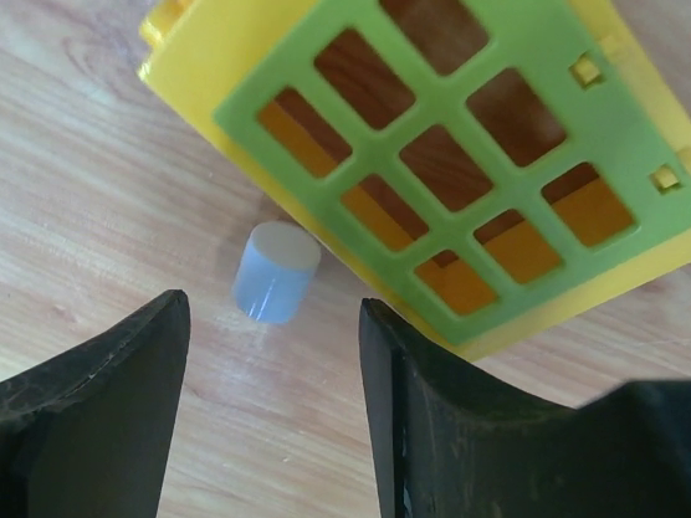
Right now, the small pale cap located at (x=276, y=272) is 1.4 cm from the gripper tips.
